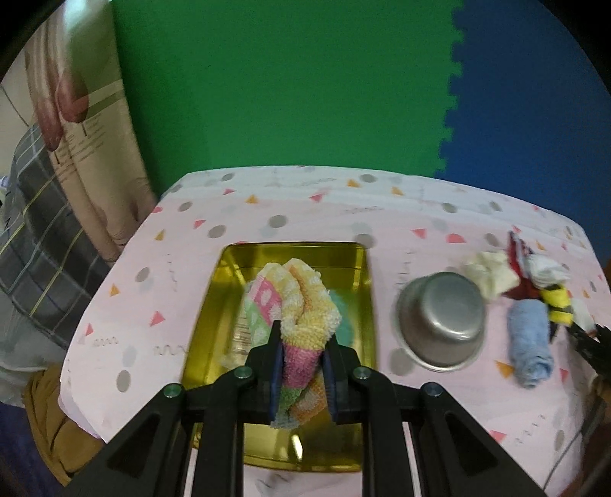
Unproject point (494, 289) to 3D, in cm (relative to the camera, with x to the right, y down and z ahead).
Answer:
(21.9, 3.1, 19.8)

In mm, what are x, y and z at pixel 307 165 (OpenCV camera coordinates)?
(13, -217, 493)

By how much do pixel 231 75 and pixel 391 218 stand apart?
1.443ft

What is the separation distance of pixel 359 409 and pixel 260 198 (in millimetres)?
412

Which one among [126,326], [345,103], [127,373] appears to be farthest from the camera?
[345,103]

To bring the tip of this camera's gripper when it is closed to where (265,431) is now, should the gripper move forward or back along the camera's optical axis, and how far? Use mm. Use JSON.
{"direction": "forward", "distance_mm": 53}

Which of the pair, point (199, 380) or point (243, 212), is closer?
point (199, 380)

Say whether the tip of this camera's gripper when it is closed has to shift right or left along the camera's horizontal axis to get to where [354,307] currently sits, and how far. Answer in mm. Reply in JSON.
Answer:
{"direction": "right", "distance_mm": 62}

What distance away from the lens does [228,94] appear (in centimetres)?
39.9

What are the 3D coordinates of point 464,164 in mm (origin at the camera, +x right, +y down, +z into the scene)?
(357, -213, 389)

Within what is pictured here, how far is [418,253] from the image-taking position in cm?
30.6

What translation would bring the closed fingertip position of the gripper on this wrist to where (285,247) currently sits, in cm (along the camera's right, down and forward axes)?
(-1.8, -5.3, 14.9)

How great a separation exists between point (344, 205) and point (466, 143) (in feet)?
1.024

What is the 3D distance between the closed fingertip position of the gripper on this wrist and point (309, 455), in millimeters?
149

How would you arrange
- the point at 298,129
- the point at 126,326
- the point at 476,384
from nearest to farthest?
the point at 476,384 < the point at 126,326 < the point at 298,129

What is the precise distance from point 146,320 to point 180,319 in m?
0.064

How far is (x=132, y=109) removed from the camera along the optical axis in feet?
1.439

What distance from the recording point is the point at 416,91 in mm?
314

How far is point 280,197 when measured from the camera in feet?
1.387

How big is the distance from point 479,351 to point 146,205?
79.5 centimetres

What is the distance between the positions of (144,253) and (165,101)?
0.404 meters

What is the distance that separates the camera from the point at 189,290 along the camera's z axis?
11.80 inches

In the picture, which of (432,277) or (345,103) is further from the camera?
(345,103)

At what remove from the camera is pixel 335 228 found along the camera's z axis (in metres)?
0.354

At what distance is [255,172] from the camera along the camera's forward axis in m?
0.494

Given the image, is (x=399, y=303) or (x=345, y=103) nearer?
(x=399, y=303)

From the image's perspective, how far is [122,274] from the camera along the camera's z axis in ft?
1.113
